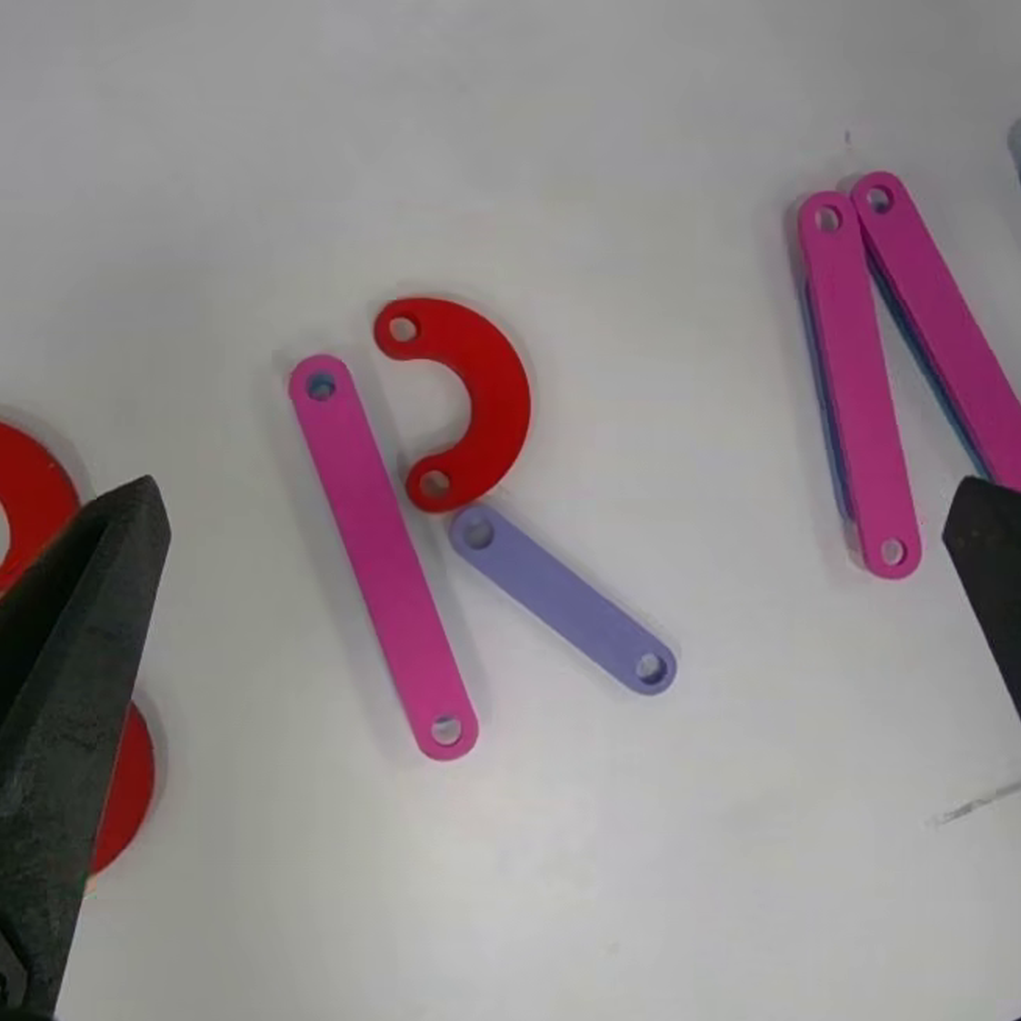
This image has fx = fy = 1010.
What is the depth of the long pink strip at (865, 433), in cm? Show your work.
Real size ≈ 13.0 cm
Endpoints: (820, 194), (893, 578)
Size in pixels = √((893 − 820)² + (578 − 194)²) = 391 px
Distance = focal length × real size ÷ size in pixels = 1010 × 13.0 ÷ 391 = 33.6 cm
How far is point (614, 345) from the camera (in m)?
0.33
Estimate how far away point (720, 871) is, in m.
0.33
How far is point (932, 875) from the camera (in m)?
0.34
